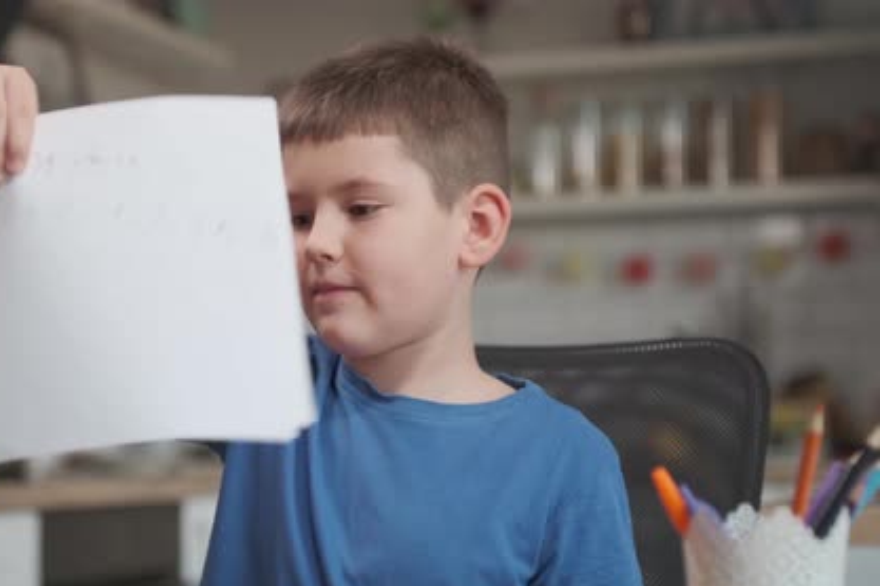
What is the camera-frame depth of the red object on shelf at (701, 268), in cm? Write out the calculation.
Edges: (681, 268), (717, 268)
True size across the view ~ 10.7 cm
Size in the image = 717 - 681 = 36 px
Focal length ~ 1560 px
Depth = focal length * true size / size in the image = 1560 * 10.7 / 36 = 463.7 cm
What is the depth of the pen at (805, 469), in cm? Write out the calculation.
Edges: (820, 405), (799, 517)
True size across the view ~ 5.1 cm
Size in the image = sqrt((820 - 799)**2 + (517 - 405)**2) = 114 px
Depth = focal length * true size / size in the image = 1560 * 5.1 / 114 = 69.8 cm
